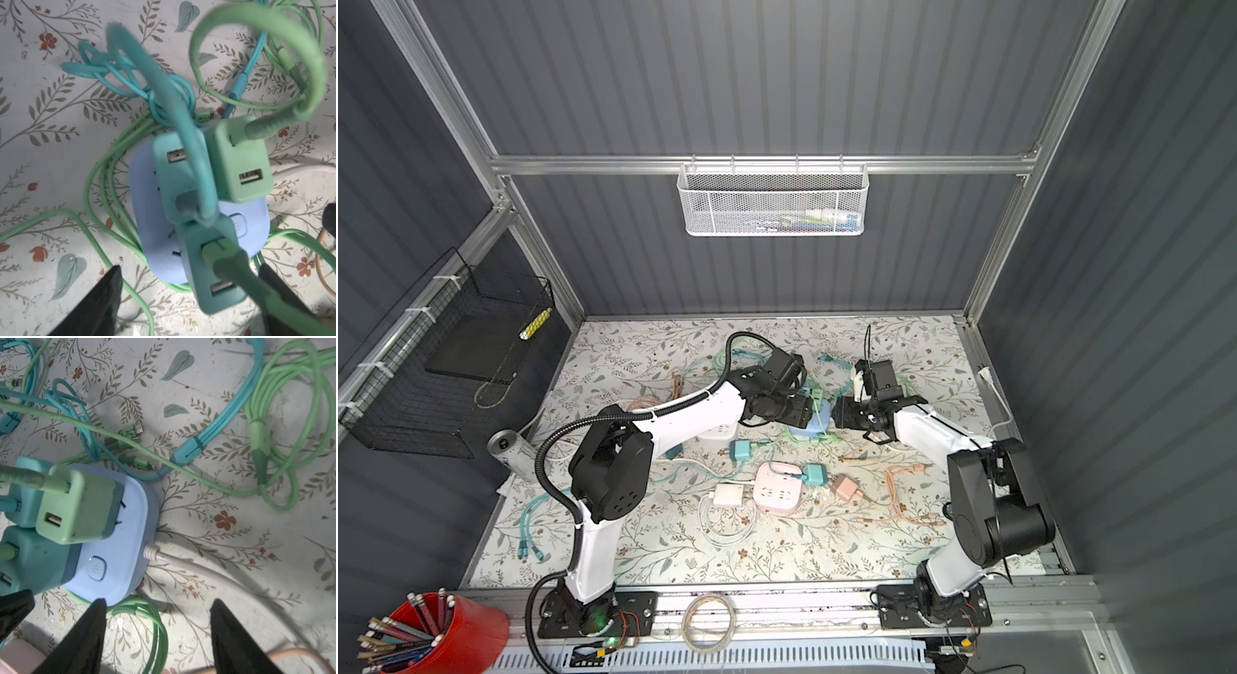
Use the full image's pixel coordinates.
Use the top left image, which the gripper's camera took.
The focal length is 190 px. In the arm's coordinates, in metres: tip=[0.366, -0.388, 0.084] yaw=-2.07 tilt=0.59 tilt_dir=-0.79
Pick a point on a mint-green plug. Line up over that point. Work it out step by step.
Mint-green plug: at (240, 166)
Going straight down, the gripper lands at: (187, 277)
Error right in the image ≈ 0.024 m
Error up in the image ≈ 0.051 m
Image right, in the arm's axes = (cos(yaw), sin(yaw)) = (cos(-2.07), sin(-2.07)) = (-0.479, -0.878)
Image up, in the arm's axes = (-sin(yaw), cos(yaw)) = (0.878, -0.479)
Move = error right × image right + error up × image up = 0.024 × (-0.479, -0.878) + 0.051 × (0.878, -0.479) = (0.033, -0.046) m
Goal = tip + move = (0.366, -0.388) + (0.033, -0.046) = (0.399, -0.434) m
Distance to move = √(0.033² + (-0.046)²) = 0.057 m
Already lined up (within 0.02 m)? 0.057 ≥ 0.02, so no
